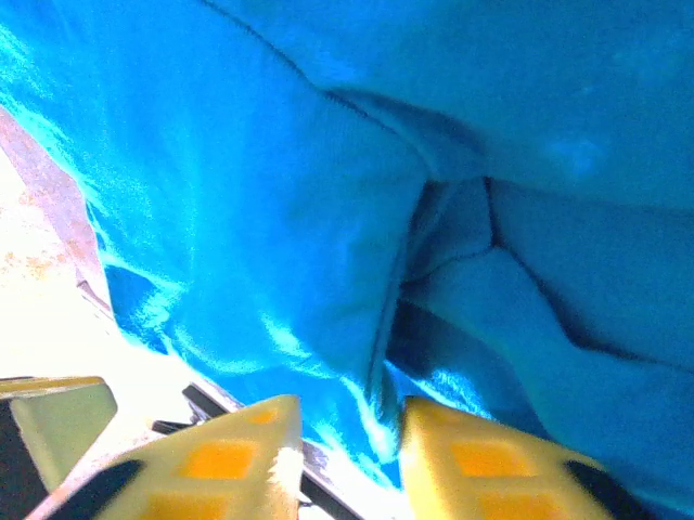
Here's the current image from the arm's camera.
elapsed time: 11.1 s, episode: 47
(1) The teal cloth at (x=271, y=217) is how far from the camera in cm?
Solution: 9.1 centimeters
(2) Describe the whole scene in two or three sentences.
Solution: A large piece of bright blue fabric with visible seams and folds fills most of the view. Two blurry yellowish gripper fingers with orange patches reach in from the bottom edge, meeting the lower part of the fabric. The left side shows a very bright, washed-out surface with a pale green and dark object near the lower corner.
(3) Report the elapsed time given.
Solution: The elapsed time is 11.1 s.
(4) Looking at this photo, what's the depth of point (x=476, y=178) in cm?
Solution: 6.9 centimeters
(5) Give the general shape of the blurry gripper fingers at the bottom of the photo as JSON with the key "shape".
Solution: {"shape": "tapered"}
(6) What's the depth to point (x=393, y=294) in cm?
Solution: 8.1 centimeters
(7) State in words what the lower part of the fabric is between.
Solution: The lower part of the fabric is between the two gripper fingers.
